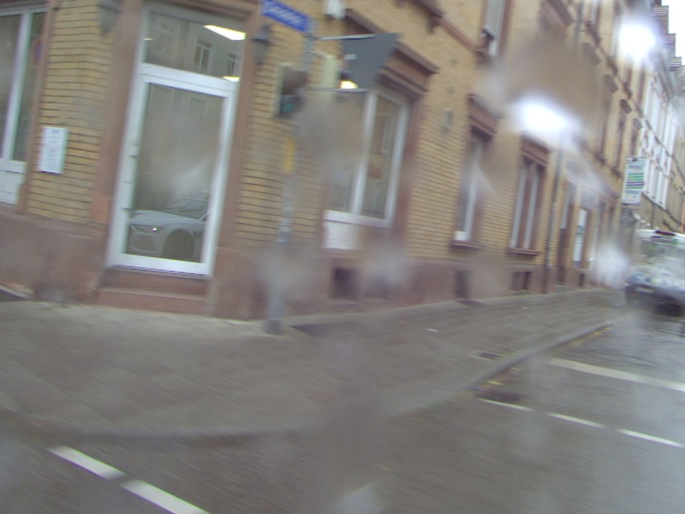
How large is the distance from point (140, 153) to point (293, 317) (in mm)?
2611

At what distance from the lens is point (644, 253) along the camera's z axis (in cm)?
1800

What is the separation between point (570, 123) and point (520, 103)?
4.52 meters

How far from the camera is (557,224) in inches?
704

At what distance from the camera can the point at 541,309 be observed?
44.8 feet

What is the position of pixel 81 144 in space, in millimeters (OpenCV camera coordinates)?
(-2789, -1194, 7192)

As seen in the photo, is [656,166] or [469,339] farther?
[656,166]

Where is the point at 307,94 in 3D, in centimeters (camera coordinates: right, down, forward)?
(-38, -177, 706)

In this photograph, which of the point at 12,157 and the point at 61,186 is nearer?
the point at 61,186

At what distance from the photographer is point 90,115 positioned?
7.21 meters

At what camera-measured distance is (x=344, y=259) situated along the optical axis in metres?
8.85

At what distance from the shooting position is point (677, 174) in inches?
1683

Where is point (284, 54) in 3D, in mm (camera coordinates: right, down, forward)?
(-668, -2317, 7414)

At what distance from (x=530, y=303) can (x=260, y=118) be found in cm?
937

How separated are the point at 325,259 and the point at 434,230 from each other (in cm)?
336

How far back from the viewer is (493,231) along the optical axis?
44.6 ft

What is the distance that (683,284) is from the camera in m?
17.3

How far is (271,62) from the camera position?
7393 millimetres

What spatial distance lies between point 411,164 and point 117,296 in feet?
16.4

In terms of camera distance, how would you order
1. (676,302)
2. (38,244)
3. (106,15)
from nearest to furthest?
(106,15), (38,244), (676,302)

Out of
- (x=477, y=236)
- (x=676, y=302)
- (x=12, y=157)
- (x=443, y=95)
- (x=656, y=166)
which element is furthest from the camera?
(x=656, y=166)

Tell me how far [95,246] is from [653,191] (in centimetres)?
3434

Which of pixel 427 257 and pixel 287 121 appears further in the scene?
pixel 427 257
